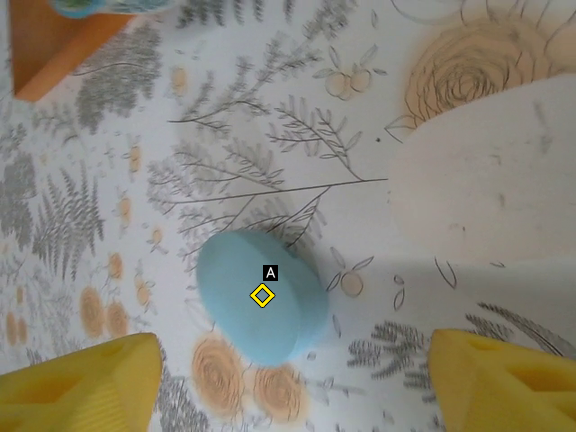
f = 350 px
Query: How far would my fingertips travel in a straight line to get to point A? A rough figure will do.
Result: 4 cm
